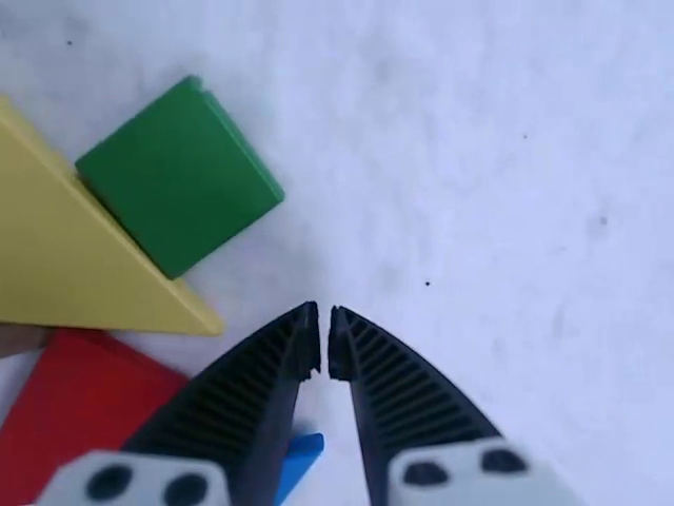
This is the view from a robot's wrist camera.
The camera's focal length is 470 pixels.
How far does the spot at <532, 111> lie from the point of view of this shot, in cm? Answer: I'd estimate 12.2 centimeters.
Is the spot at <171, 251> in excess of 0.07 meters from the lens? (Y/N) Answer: Y
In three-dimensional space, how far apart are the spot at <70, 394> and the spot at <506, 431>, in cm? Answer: Straight line: 12.4 centimeters.
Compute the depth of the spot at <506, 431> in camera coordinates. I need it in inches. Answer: About 5.7 inches.
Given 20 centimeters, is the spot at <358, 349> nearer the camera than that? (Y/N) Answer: Y
